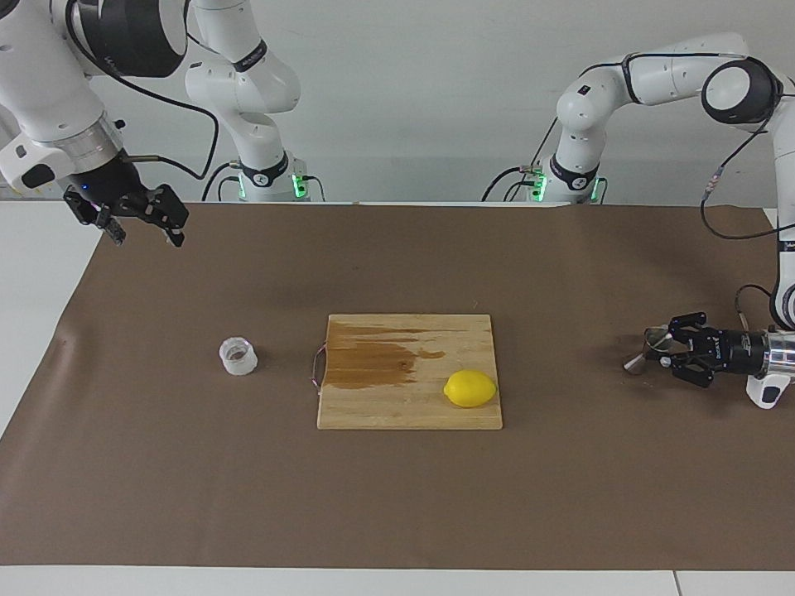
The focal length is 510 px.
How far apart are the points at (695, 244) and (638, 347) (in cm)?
35.1
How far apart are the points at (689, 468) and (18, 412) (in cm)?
119.4
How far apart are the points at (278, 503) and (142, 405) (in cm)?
32.6
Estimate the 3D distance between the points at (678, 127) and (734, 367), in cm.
128.9
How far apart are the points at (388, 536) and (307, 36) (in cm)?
140.9
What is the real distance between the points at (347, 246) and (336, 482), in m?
0.534
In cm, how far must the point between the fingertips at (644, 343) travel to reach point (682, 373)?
7.9
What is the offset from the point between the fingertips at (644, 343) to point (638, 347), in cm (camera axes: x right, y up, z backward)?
3.3, -1.6, -10.0
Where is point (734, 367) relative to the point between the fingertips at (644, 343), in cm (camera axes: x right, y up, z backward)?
12.2, -3.5, 6.0
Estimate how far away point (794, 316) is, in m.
0.869
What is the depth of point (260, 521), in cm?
81.9
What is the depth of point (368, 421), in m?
0.903
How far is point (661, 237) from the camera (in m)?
1.188
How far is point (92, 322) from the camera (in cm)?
103.5
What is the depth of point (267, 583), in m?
0.768
